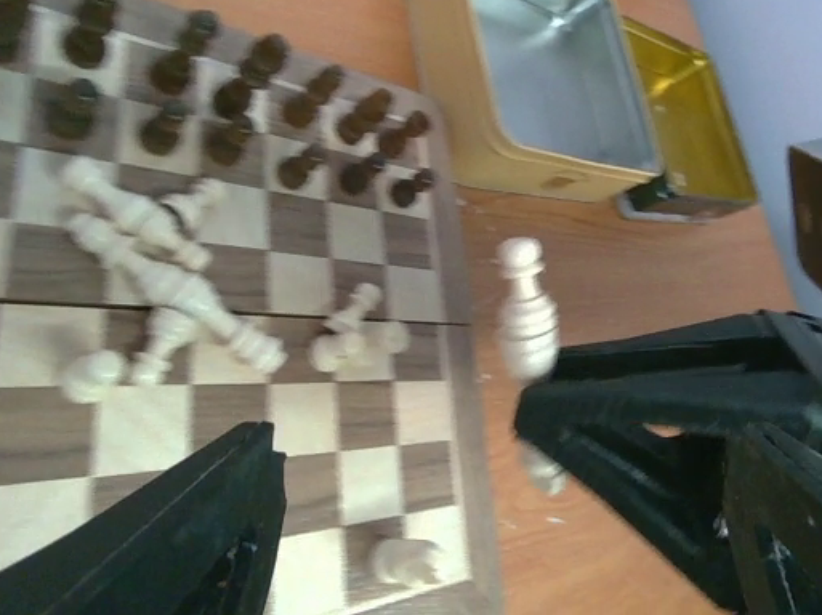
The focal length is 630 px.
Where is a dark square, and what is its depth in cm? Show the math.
Pixel: (40, 433)
Endpoints: (41, 388), (41, 479)
Size in the image = 479 - 388 = 91 px
Real size ~ 2.9 cm
Depth = focal length * real size / size in the image = 630 * 2.9 / 91 = 20.1 cm
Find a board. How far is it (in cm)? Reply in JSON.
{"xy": [382, 441], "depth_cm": 28.4}
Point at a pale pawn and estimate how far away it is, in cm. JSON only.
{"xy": [96, 372], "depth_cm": 19.5}
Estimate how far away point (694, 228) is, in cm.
61.7
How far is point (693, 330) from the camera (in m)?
0.198
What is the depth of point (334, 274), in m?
0.296
